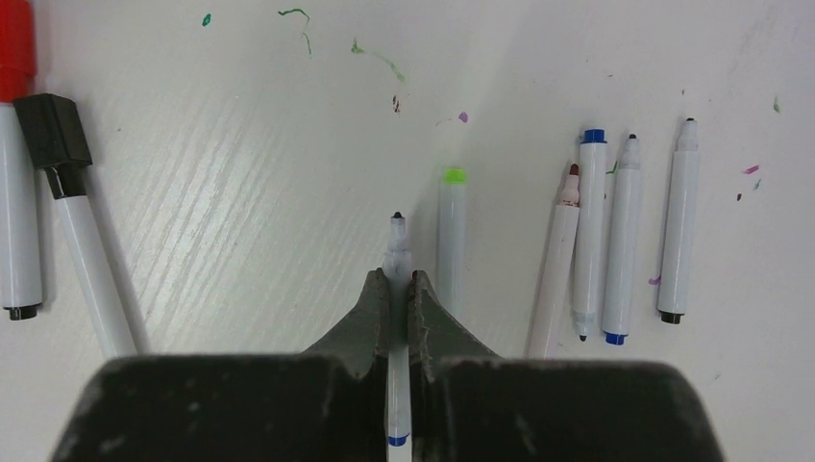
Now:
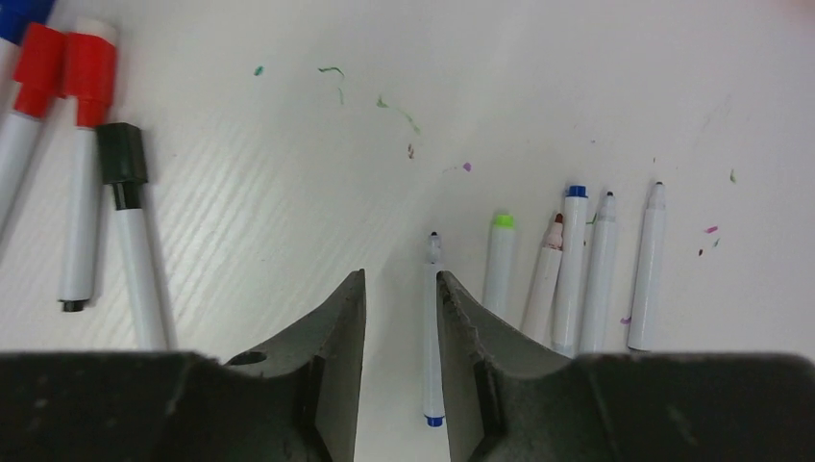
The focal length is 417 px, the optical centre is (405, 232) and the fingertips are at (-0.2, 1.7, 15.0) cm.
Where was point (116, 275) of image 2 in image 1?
[68, 274]
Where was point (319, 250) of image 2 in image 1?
[299, 228]
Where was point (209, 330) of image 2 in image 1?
[184, 327]
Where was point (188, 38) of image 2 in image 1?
out of view
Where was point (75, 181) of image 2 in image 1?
[2, 167]
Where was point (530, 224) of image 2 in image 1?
[540, 179]
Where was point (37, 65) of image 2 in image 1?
out of view
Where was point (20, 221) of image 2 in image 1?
out of view
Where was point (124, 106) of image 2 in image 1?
[51, 74]
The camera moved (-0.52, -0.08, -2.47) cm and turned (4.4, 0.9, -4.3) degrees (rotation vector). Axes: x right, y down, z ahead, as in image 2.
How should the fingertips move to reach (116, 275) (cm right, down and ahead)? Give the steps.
Same point in image 1: (68, 274)
Lens distortion: small
Corrected for the turn = (68, 274) rotated by (-4.4, -0.9, 4.3) degrees = (51, 281)
Disparity in x = 51 − 116 = -65 px
Pixels from centre = 51 − 405 = -354 px
Depth = (focal length × move right − pixels from centre × move ahead) ÷ disparity = (417 × (-0.52) − (-354) × (-2.47)) ÷ (-65) = (-216.84 − 874.38) ÷ (-65) = -1091.22 ÷ (-65) = 16.8 cm
Right of the camera ≈ -11.8 cm
Down from the camera ≈ 1.8 cm
From the fingertips = (right, down, depth) − fingertips = (-11.8, 1.8, 16.8) − (-0.2, 1.7, 15.0) = (-11.6, 0.1, 1.8) cm
Would the fingertips close on that exact spot? no
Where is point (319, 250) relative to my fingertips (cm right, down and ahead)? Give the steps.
Same point in image 1: (299, 228)
Lens distortion: small
Corrected for the turn = (299, 228) rotated by (-4.4, -0.9, 4.3) degrees = (291, 252)
Disparity in x = 291 − 319 = -28 px
Pixels from centre = 291 − 405 = -114 px
Depth = (focal length × move right − pixels from centre × move ahead) ÷ disparity = (417 × (-0.52) − (-114) × (-2.47)) ÷ (-28) = (-216.84 − 281.58) ÷ (-28) = -498.42 ÷ (-28) = 17.8 cm
Right of the camera = (x − centre x) × depth ÷ focal length = (319 − 405) × 17.8 ÷ 417 = -3.7 cm
Down from the camera = (y − centre y) × depth ÷ focal length = (250 − 232) × 17.8 ÷ 417 = 0.8 cm
From the fingertips = (right, down, depth) − fingertips = (-3.7, 0.8, 17.8) − (-0.2, 1.7, 15.0) = (-3.5, -0.9, 2.8) cm
Would the fingertips close on that exact spot? no
